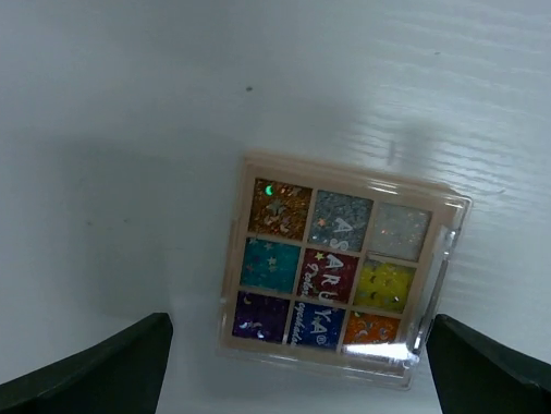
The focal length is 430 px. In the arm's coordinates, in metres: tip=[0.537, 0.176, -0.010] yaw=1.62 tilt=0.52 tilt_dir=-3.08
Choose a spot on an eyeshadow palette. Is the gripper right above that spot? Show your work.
Eyeshadow palette: at (339, 250)
Going straight down, the gripper lands at: (297, 318)
Error right in the picture ~ 0.014 m
Error up in the picture ~ 0.025 m
Picture right, in the arm's axes = (cos(yaw), sin(yaw)) = (cos(1.62), sin(1.62)) = (-0.049, 0.999)
Picture up, in the arm's axes = (-sin(yaw), cos(yaw)) = (-0.999, -0.049)
Move = error right * picture right + error up * picture up = 0.014 * (-0.049, 0.999) + 0.025 * (-0.999, -0.049) = (-0.026, 0.013) m
Target = tip + move = (0.537, 0.176) + (-0.026, 0.013) = (0.511, 0.189) m
Distance to move = sqrt((-0.026)**2 + 0.013**2) = 0.029 m
Lined up (within 0.02 m)? 0.029 >= 0.02, so no
